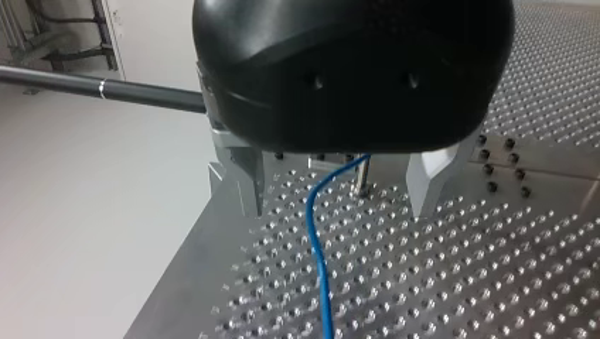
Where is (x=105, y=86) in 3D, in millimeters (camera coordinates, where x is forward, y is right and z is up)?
(624, -288, 139)

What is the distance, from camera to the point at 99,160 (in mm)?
1610

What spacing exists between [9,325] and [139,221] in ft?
1.45

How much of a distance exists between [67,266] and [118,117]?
79.0 centimetres

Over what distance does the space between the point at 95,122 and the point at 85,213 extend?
55.5 cm

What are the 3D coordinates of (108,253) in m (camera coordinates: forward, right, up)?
(1.275, -0.581, -0.209)

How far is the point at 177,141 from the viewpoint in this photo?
1.71 metres

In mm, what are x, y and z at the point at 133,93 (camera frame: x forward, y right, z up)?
(619, -245, 128)

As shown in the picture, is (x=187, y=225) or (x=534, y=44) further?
(x=187, y=225)

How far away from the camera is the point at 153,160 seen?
5.309ft

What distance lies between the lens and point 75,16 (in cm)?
200.0

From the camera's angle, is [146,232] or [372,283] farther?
[146,232]

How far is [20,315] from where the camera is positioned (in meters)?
1.10

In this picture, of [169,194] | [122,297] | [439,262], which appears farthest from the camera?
[169,194]

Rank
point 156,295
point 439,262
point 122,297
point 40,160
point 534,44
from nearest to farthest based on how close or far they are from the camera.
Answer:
point 156,295, point 439,262, point 534,44, point 122,297, point 40,160

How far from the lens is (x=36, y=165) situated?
157.8 centimetres

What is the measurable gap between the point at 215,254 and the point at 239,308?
5.7 centimetres

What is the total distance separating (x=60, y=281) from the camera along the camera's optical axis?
1189mm

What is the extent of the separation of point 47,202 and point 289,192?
1332 mm

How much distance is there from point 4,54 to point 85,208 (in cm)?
100.6

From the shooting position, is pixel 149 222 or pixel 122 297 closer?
pixel 122 297

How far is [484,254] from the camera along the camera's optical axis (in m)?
0.35

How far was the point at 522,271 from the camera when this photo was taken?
335 mm
